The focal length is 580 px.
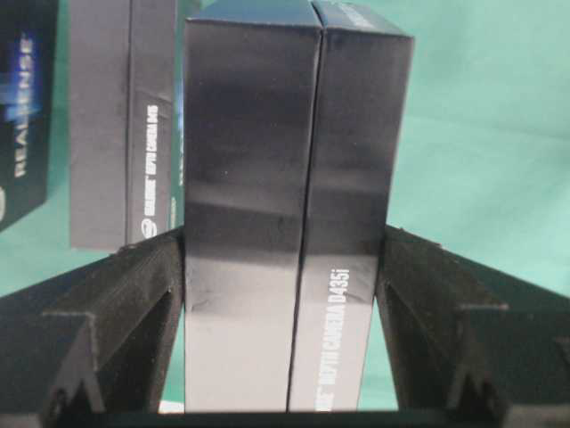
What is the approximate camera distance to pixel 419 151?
0.395 meters

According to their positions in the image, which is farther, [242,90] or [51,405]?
[242,90]

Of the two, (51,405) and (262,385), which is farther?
(262,385)

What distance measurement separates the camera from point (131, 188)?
0.311m

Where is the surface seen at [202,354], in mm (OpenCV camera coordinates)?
(-22, 36, 159)

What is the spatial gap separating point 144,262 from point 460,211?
0.325 meters

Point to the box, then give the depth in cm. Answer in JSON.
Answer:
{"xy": [294, 222], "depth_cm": 14.2}

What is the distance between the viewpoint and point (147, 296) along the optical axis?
0.392 feet

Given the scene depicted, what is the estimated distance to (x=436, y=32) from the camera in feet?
1.229

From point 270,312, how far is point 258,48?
6.8 centimetres

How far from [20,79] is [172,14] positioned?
11.4 centimetres

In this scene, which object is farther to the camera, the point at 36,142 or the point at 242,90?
the point at 36,142

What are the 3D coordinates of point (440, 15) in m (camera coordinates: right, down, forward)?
(0.102, -0.133, 0.372)

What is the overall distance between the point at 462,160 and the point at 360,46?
0.293 m

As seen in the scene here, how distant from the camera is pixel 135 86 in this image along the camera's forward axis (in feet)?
0.979

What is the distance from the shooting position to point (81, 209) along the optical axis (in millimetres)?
316

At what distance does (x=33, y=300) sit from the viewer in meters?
0.098

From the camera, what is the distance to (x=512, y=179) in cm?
39.9
